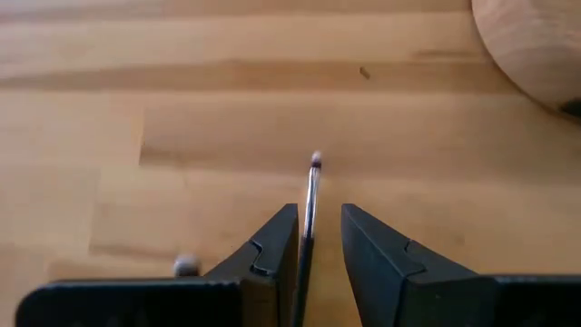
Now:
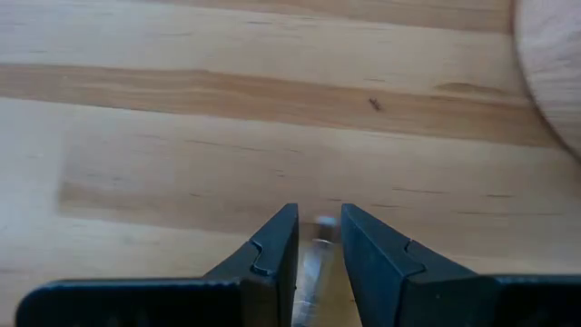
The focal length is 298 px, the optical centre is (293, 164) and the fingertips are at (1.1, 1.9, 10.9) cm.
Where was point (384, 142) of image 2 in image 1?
[374, 100]
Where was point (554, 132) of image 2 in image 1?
[510, 80]
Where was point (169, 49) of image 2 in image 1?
[209, 47]
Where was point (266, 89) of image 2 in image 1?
[281, 69]
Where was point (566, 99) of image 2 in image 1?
[509, 50]
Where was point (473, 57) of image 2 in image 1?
[439, 31]
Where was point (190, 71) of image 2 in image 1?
[225, 60]
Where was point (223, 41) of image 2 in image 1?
[248, 37]
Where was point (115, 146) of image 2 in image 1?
[177, 118]
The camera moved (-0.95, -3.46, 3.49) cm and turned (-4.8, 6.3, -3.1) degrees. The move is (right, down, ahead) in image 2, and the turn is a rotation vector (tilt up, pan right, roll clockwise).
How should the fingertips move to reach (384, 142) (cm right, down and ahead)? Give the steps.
In image 1: (374, 100)
Lens distortion: small
Without the rotation = (374, 100) rotated by (4.8, -6.3, 3.1) degrees = (345, 79)
Disparity in y = 79 - 142 = -63 px
Pixels from centre = 79 - 164 = -85 px
Depth = (focal length × move down - pixels from centre × move ahead) / disparity = (298 × (-3.46) - (-85) × 3.49) / (-63) = (-1031.08 - (-296.65)) / (-63) = -734.43 / (-63) = 11.7 cm
Right of the camera = (x - centre x) × depth / focal length = (384 - 293) × 11.7 / 298 = 3.6 cm
Down from the camera = (y - centre y) × depth / focal length = (142 - 164) × 11.7 / 298 = -0.9 cm
Offset = (right, down, depth) - fingertips = (3.6, -0.9, 11.7) - (1.1, 1.9, 10.9) = (2.5, -2.8, 0.8) cm
Between the fingers? no
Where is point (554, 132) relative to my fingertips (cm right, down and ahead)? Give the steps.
In image 1: (510, 80)
Lens distortion: small
Without the rotation = (510, 80) rotated by (4.8, -6.3, 3.1) degrees = (472, 70)
Disparity in x = 472 - 554 = -82 px
Pixels from centre = 472 - 293 = 179 px
Depth = (focal length × move right - pixels from centre × move ahead) / disparity = (298 × (-0.95) - 179 × 3.49) / (-82) = (-283.1 - 624.71) / (-82) = -907.81 / (-82) = 11.1 cm
Right of the camera = (x - centre x) × depth / focal length = (554 - 293) × 11.1 / 298 = 9.7 cm
Down from the camera = (y - centre y) × depth / focal length = (132 - 164) × 11.1 / 298 = -1.2 cm
Offset = (right, down, depth) - fingertips = (9.7, -1.2, 11.1) - (1.1, 1.9, 10.9) = (8.6, -3.1, 0.2) cm
Between the fingers? no
